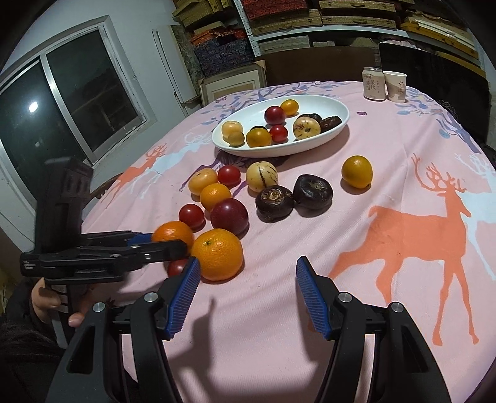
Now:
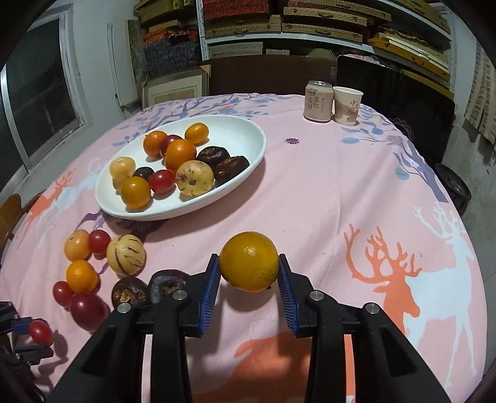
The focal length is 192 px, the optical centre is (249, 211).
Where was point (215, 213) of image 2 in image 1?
[324, 152]
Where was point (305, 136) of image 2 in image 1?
[369, 110]
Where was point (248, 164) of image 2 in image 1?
[341, 121]
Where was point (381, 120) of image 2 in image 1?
[425, 98]
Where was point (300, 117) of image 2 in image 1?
[361, 97]
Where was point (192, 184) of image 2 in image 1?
[307, 131]
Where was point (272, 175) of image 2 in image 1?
[355, 133]
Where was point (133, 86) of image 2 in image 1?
[190, 84]
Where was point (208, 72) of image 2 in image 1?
[263, 67]
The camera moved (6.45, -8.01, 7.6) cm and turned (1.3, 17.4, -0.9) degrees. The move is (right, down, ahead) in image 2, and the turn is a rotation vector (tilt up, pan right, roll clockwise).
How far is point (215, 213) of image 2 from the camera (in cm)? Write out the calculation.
Same point in image 1: (324, 152)
Lens distortion: too large to triangulate
Depth by eye ≈ 20.0 cm
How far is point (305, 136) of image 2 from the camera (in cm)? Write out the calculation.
Same point in image 1: (369, 110)
Lens distortion: too large to triangulate
Depth by eye ≈ 32.0 cm
